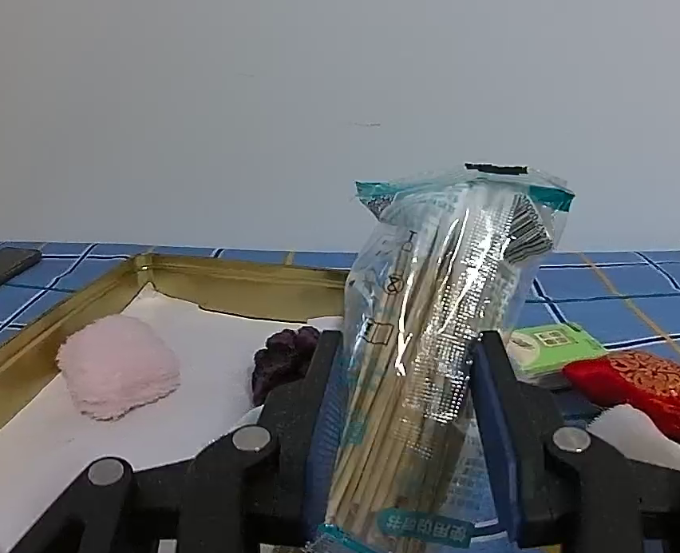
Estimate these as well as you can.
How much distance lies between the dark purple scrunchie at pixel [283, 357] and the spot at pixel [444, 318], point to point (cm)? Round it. 16 centimetres or so.
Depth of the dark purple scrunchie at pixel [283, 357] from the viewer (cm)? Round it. Approximately 26 centimetres.
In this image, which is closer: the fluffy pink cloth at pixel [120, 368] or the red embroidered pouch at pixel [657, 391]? The nearer one is the red embroidered pouch.
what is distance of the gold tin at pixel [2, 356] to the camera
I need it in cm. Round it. Somewhere near 22 centimetres.
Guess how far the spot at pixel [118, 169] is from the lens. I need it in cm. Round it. 48 centimetres from the camera.
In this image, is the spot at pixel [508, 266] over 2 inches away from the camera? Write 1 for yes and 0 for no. 1
